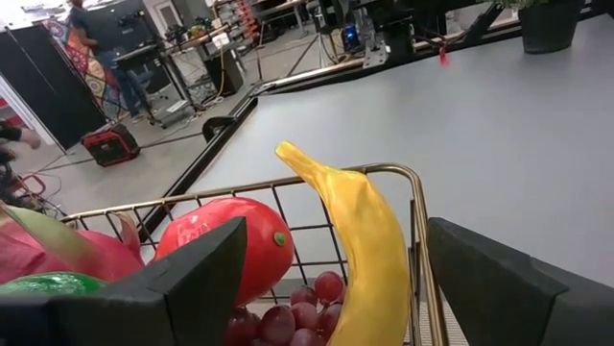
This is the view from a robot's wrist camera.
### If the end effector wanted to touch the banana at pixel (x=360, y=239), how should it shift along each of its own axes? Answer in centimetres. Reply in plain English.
The banana at pixel (x=360, y=239) is 1.4 cm to the right, 2.6 cm down and 3.7 cm forward.

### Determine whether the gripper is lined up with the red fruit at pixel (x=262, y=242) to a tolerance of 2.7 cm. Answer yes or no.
No

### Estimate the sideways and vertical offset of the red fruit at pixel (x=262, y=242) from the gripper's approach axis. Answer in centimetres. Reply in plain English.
To center the red fruit at pixel (x=262, y=242) on the tool axis, the gripper moves 3.4 cm to the left and 3.0 cm down.

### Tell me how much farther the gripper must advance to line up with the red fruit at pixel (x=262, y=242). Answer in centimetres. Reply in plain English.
4.0 cm ahead.

